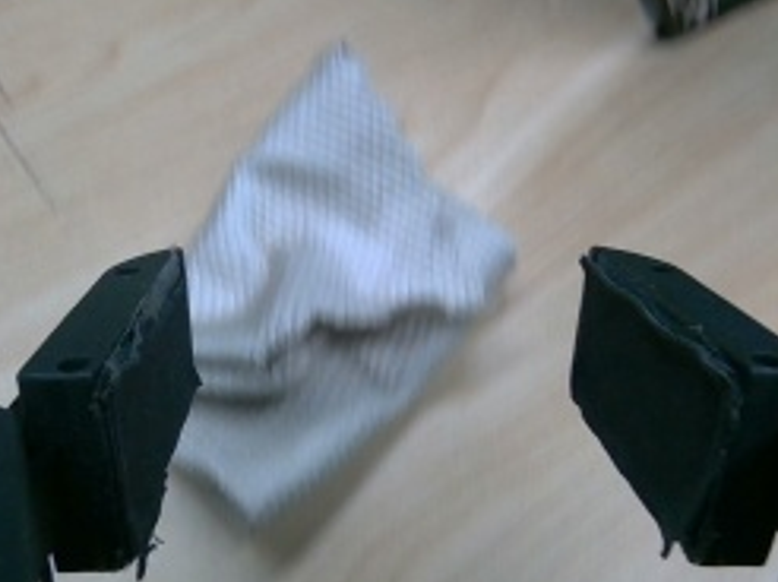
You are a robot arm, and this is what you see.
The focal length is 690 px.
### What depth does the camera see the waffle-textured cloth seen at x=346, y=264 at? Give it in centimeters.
about 17.4 cm

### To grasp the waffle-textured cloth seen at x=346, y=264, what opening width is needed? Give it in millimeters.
about 102 mm

